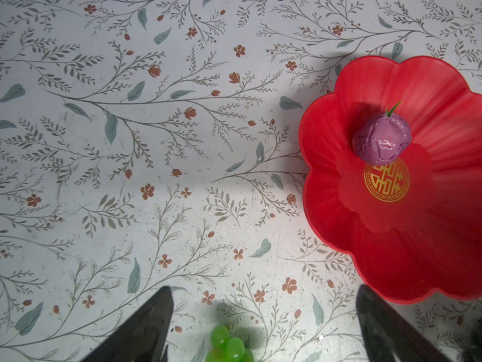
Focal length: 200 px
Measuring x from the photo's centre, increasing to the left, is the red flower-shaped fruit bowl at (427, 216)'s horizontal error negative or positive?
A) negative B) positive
A)

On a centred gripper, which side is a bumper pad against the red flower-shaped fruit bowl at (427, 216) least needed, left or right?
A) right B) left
B)

